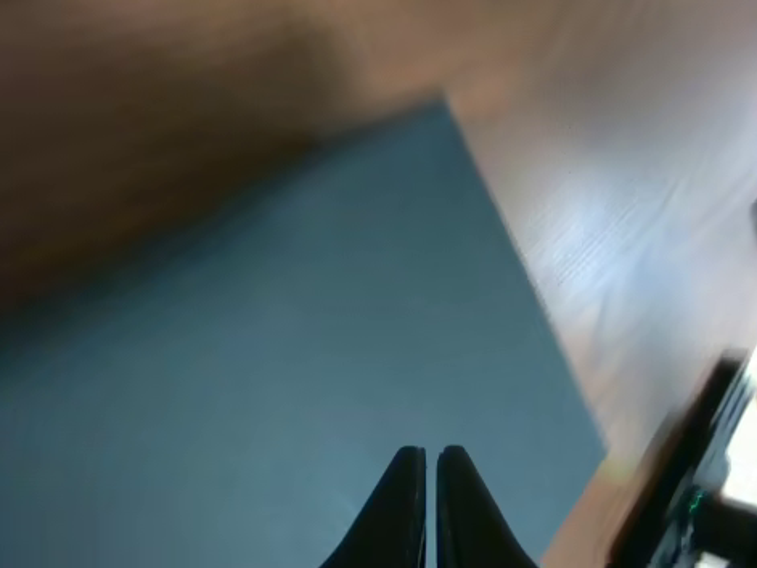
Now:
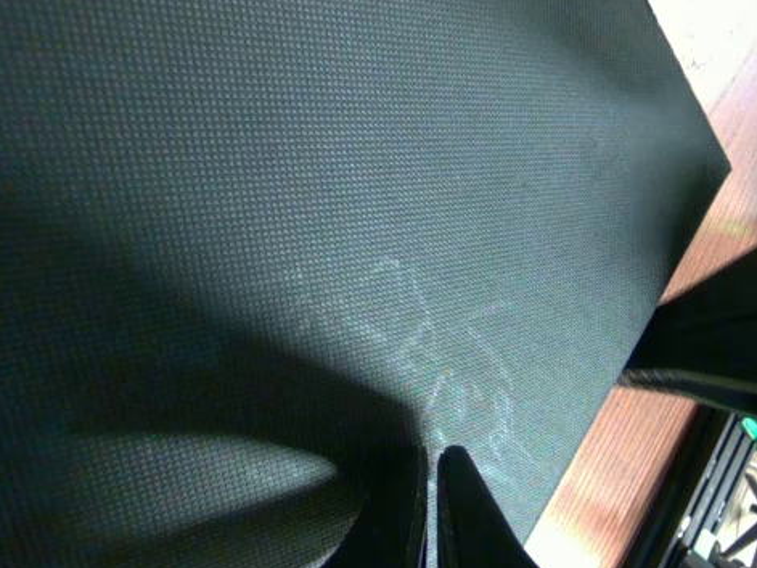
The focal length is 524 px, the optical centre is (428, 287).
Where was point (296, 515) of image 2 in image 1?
out of view
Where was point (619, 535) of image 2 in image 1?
out of view
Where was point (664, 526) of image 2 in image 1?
out of view
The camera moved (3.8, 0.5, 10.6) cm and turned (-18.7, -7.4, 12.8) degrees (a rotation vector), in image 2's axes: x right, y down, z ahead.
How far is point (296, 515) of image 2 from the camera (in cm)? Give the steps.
In image 1: out of view, so can't triangulate
Depth ≈ 7.8 cm
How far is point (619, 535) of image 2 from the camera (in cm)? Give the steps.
In image 1: out of view, so can't triangulate
Depth ≈ 31.3 cm
